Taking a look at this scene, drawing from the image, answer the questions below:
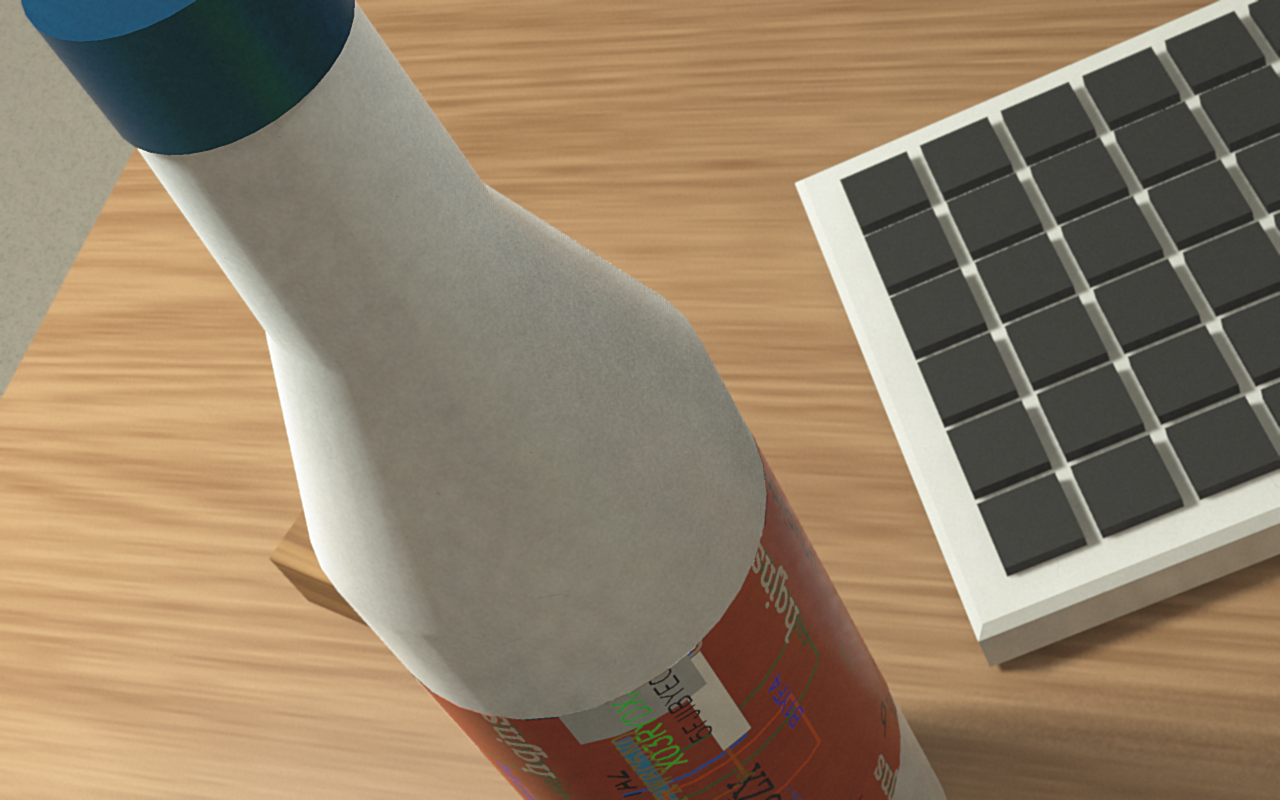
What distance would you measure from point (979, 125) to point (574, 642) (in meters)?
0.22

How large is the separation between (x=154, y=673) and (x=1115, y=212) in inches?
9.22

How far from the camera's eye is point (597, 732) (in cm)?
28.3

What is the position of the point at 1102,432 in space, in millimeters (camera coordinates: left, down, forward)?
(-88, 6, 393)

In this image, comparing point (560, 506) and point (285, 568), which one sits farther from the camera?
point (285, 568)

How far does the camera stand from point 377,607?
26.8 centimetres

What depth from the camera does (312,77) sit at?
0.21 metres

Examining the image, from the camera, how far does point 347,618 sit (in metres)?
0.45

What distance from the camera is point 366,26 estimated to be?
224mm

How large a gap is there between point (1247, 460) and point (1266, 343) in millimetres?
27

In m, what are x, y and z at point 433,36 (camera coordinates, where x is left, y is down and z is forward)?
(0.057, -0.100, 0.565)

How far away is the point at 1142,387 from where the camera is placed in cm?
39.8

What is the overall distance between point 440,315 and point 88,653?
26.7 centimetres

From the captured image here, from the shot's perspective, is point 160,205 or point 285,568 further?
point 160,205

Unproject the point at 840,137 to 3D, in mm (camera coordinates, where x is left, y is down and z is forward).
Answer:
(-48, -62, 488)

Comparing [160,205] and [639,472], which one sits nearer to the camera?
[639,472]

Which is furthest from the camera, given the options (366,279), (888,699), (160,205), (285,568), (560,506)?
(160,205)

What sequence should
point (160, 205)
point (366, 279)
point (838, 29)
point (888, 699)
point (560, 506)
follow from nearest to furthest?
point (366, 279) → point (560, 506) → point (888, 699) → point (838, 29) → point (160, 205)

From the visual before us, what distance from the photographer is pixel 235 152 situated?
21.6 cm

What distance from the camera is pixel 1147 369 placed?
1.305ft

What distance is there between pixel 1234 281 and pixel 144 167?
0.31m

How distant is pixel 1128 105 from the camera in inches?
17.28
